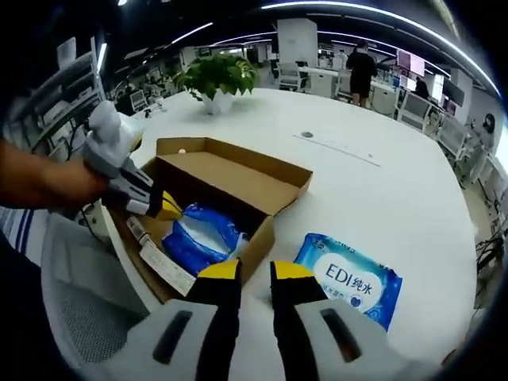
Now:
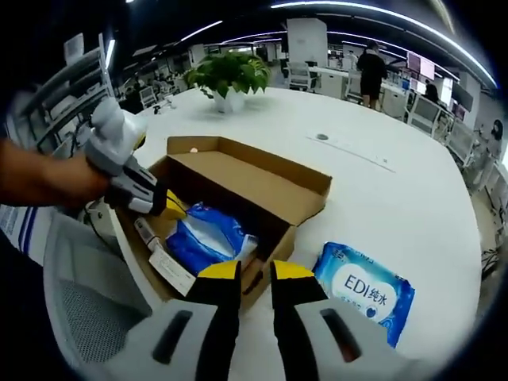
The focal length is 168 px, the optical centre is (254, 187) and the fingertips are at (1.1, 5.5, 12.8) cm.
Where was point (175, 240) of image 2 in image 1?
[171, 240]
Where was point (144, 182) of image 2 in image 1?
[140, 184]
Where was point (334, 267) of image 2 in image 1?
[315, 256]
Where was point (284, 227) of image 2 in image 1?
[262, 218]
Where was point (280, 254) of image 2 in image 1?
[259, 242]
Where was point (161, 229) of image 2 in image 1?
[155, 229]
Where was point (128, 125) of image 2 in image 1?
[124, 128]
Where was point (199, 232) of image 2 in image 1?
[194, 231]
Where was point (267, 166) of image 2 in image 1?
[252, 164]
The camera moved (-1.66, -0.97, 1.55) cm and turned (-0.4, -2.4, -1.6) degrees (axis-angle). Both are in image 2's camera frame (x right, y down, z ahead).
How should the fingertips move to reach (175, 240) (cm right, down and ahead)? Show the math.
Same point in image 1: (171, 240)
Lens distortion: too large to triangulate
Depth: about 22.7 cm
Right of the camera: about -12.0 cm
Down from the camera: about 8.0 cm
Offset = (right, down, depth) - fingertips = (-12.0, 8.0, 22.7) - (1.1, 5.5, 12.8) = (-13.1, 2.5, 9.9) cm
If I closed now, would that point be between the fingertips? no
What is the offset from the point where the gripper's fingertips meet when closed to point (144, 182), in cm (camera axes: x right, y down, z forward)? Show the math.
Same point in image 1: (140, 184)
Lens distortion: too large to triangulate
Depth: about 20.8 cm
Right of the camera: about -16.2 cm
Down from the camera: about -0.7 cm
Offset = (right, down, depth) - fingertips = (-16.2, -0.7, 20.8) - (1.1, 5.5, 12.8) = (-17.3, -6.2, 8.0) cm
If I closed now, would that point be between the fingertips? no
